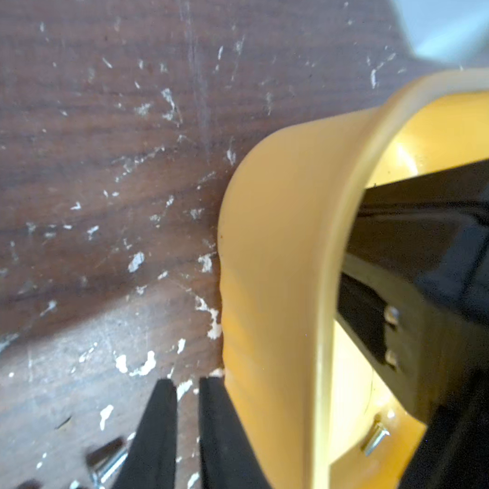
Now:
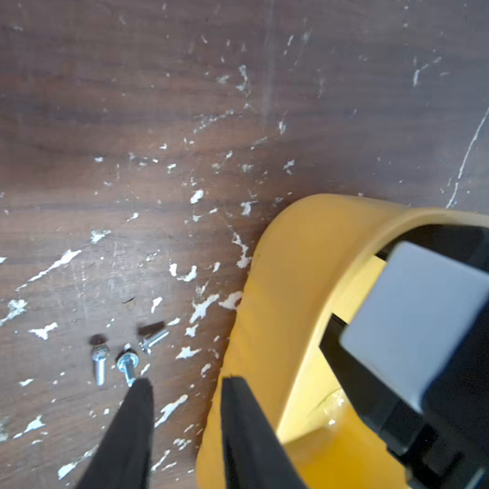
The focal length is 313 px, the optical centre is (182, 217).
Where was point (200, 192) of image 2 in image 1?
[139, 255]
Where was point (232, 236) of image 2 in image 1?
[195, 302]
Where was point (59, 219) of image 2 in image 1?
out of view
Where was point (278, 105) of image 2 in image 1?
[221, 131]
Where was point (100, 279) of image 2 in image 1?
[14, 405]
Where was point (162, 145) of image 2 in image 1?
[73, 204]
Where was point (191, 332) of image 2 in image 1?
hidden
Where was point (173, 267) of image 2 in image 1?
[121, 360]
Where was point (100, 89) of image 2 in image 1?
out of view
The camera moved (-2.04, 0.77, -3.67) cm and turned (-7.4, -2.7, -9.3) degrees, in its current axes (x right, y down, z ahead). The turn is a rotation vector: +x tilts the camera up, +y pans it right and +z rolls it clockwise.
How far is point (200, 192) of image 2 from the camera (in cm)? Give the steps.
Match in image 1: (139, 255)
Lens distortion: small
Corrected for the turn = (139, 255) rotated by (7.4, 2.7, 9.3) degrees = (152, 208)
Shift in x = 152 − 200 = -48 px
Pixels from centre = 152 − 182 = -30 px
Depth = (focal length × move right − pixels from centre × move ahead) / shift = (313 × (-2.04) − (-30) × (-3.67)) / (-48) = (-638.52 − 110.1) / (-48) = -748.62 / (-48) = 15.6 cm
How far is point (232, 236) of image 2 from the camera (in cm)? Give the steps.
Match in image 1: (195, 302)
Lens distortion: small, but non-square pixels can throw off triangulation
Depth ≈ 17.4 cm
